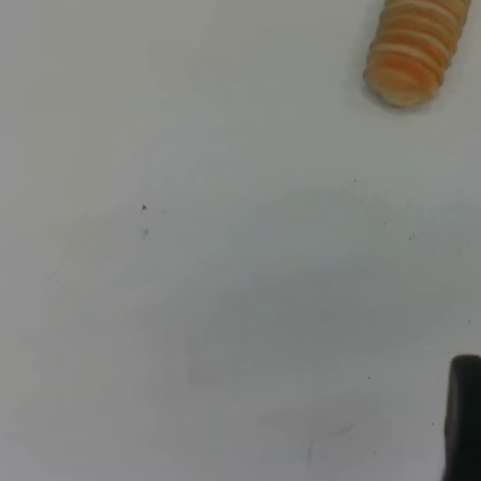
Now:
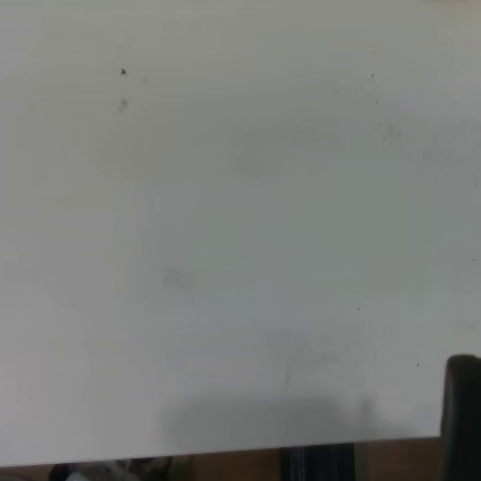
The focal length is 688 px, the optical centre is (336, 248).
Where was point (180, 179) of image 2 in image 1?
[197, 285]
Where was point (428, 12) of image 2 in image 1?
[396, 126]
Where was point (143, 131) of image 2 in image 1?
[162, 250]
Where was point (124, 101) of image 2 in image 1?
[145, 229]
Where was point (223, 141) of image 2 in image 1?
[232, 249]
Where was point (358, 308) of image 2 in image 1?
[367, 377]
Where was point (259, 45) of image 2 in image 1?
[256, 170]
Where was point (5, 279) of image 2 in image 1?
[45, 391]
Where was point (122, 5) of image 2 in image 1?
[140, 155]
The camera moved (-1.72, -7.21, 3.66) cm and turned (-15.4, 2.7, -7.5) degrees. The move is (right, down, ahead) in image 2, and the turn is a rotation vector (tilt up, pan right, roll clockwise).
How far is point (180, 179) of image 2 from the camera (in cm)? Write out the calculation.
Match in image 1: (197, 285)
Lens distortion: small
Without the rotation = (197, 285) rotated by (15.4, -2.7, 7.5) degrees = (167, 76)
Disparity in y = 76 - 179 = -103 px
Pixels from centre = 76 - 248 = -172 px
Depth = (focal length * move down - pixels from centre * move ahead) / disparity = (688 * (-7.21) - (-172) * 3.66) / (-103) = (-4960.48 - (-629.52)) / (-103) = -4330.96 / (-103) = 42.0 cm
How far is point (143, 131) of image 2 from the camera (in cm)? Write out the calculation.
Match in image 1: (162, 250)
Lens distortion: small
Without the rotation = (162, 250) rotated by (15.4, -2.7, 7.5) degrees = (133, 33)
Disparity in y = 33 - 131 = -98 px
Pixels from centre = 33 - 248 = -215 px
Depth = (focal length * move down - pixels from centre * move ahead) / disparity = (688 * (-7.21) - (-215) * 3.66) / (-98) = (-4960.48 - (-786.9)) / (-98) = -4173.58 / (-98) = 42.6 cm
